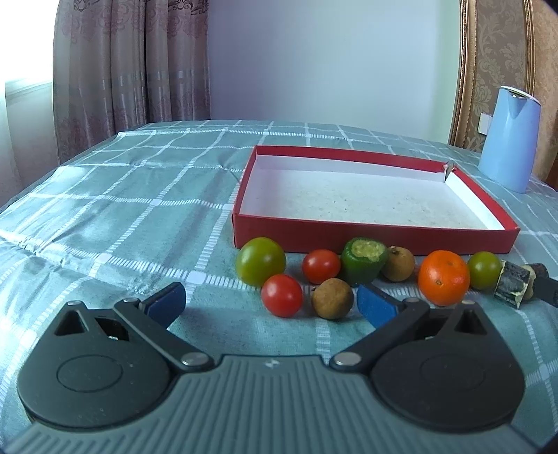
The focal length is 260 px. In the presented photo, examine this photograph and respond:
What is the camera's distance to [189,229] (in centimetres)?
23.7

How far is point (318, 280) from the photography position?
18.0cm

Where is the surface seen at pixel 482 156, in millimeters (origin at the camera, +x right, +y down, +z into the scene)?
(519, -161, 470)

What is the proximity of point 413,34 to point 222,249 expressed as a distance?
4.004ft

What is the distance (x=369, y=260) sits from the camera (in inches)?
6.72

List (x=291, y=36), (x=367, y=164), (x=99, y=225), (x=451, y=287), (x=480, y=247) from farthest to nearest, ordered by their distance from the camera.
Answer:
(x=291, y=36) → (x=367, y=164) → (x=99, y=225) → (x=480, y=247) → (x=451, y=287)

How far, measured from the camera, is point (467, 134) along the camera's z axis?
0.831 m

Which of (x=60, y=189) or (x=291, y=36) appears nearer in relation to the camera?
(x=60, y=189)

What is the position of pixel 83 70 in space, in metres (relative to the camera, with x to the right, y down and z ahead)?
(-0.669, -0.535, 0.622)

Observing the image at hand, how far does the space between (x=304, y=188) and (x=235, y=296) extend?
0.600 ft

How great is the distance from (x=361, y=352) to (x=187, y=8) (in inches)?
57.21

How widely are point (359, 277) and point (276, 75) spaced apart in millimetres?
1205

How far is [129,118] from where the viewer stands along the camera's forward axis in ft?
2.661

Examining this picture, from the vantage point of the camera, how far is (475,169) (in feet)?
1.571

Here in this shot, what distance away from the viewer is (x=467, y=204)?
0.302m

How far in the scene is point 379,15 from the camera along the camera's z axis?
80.7cm

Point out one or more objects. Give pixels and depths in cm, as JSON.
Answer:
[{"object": "brown longan", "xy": [332, 298], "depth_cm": 15.1}, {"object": "table", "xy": [122, 210], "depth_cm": 26.3}, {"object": "red cherry tomato", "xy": [281, 295], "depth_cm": 15.3}, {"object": "empty red box", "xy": [377, 238], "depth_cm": 19.9}]
